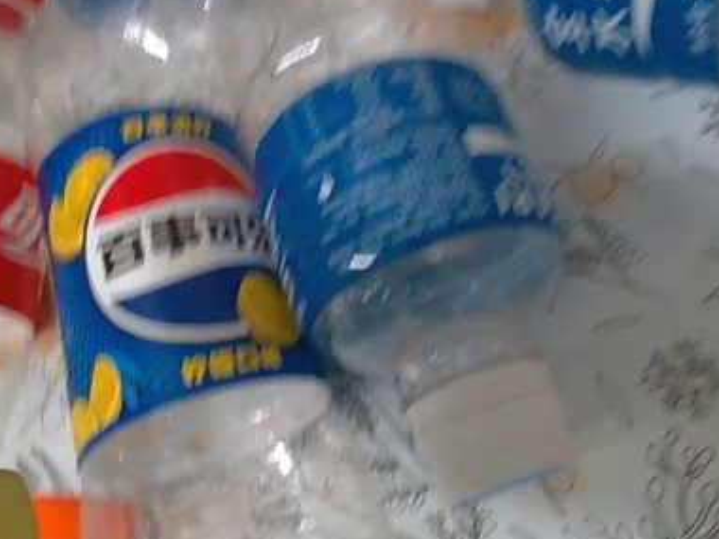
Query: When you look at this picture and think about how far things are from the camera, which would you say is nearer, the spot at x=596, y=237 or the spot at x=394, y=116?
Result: The closer one is the spot at x=394, y=116.
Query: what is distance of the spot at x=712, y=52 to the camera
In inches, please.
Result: The depth is 6.2 inches.
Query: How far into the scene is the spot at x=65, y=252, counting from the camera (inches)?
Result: Roughly 6.8 inches.
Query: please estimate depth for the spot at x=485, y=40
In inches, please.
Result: Looks like 8.7 inches.
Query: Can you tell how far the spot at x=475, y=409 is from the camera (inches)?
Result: Looks like 5.6 inches.
